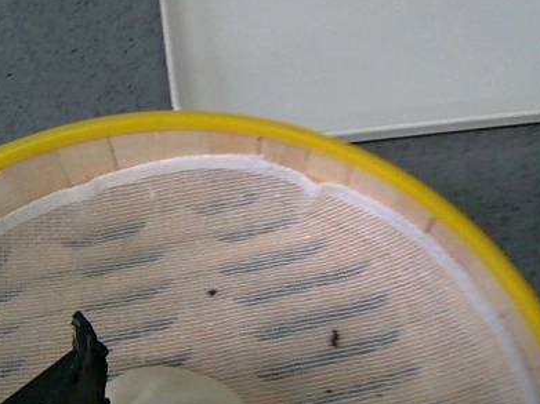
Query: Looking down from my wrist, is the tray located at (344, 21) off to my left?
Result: no
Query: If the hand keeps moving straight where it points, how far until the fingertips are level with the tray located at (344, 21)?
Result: 10.7 inches
